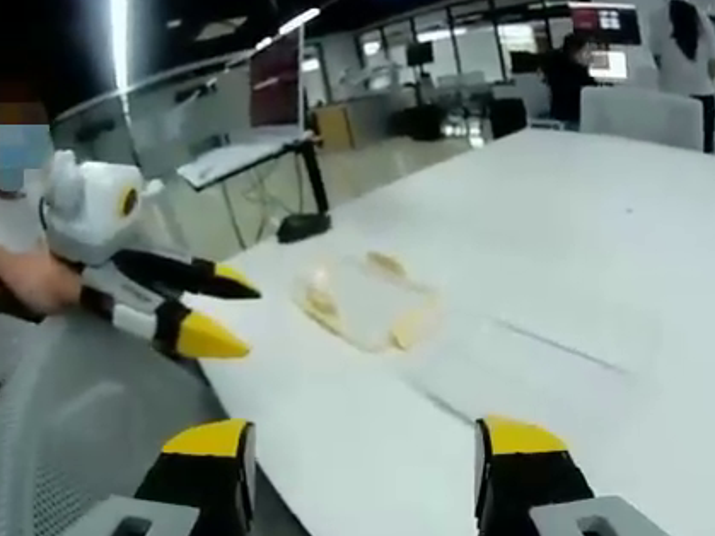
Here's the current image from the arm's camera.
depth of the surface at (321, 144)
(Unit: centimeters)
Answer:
About 495.1 centimeters
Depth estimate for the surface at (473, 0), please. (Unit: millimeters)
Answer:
About 4281 millimeters
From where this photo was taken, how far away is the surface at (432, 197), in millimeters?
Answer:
About 671 millimeters
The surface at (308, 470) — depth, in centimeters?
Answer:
About 24.1 centimeters
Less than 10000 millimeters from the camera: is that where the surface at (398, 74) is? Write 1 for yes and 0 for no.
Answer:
1
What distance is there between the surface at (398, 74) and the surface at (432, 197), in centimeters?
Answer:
About 499.8 centimeters
